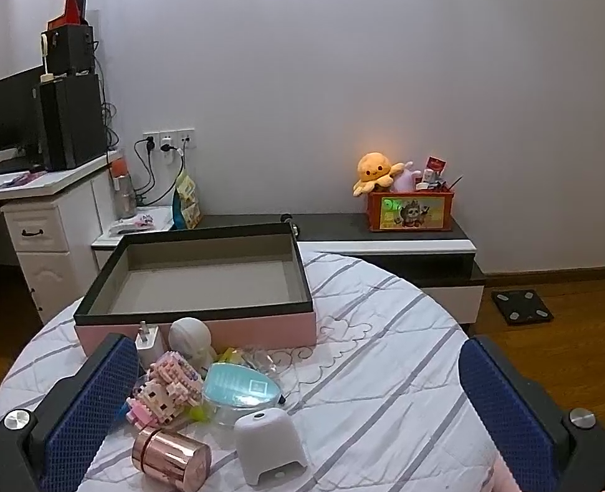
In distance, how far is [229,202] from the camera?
1.657 meters

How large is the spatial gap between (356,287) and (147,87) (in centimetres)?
139.3

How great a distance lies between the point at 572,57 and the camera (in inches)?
50.74

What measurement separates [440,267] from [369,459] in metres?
1.165

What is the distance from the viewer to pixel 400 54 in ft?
4.485

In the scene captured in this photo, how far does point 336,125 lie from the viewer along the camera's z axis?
59.15 inches

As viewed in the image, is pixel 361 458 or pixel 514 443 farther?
pixel 361 458

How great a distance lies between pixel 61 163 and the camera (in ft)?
4.148

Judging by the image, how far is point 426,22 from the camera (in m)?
1.303

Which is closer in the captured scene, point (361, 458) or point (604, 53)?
point (361, 458)

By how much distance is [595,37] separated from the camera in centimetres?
122.9

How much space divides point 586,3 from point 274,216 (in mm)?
1839

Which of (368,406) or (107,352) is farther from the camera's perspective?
(368,406)

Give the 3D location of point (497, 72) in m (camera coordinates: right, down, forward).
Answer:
(0.834, -0.725, 1.363)

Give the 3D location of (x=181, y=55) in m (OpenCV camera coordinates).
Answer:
(-0.500, -0.785, 1.397)

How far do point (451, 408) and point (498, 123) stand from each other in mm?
1495

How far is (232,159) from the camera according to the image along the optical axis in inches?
62.16
